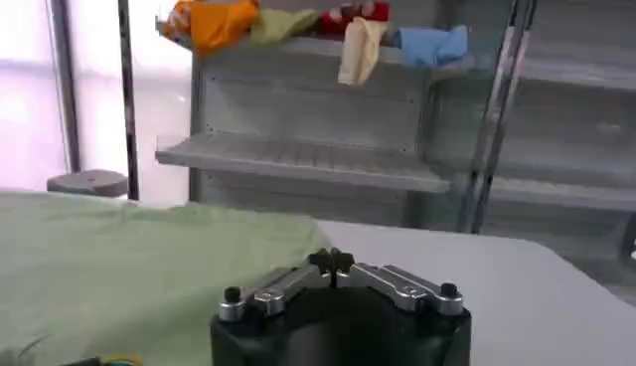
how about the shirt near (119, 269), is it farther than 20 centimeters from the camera yes
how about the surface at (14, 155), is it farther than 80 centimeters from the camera yes
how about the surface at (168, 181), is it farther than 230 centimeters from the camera no
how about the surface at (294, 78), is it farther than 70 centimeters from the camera yes
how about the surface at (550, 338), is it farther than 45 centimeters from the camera no
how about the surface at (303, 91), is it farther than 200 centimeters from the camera no
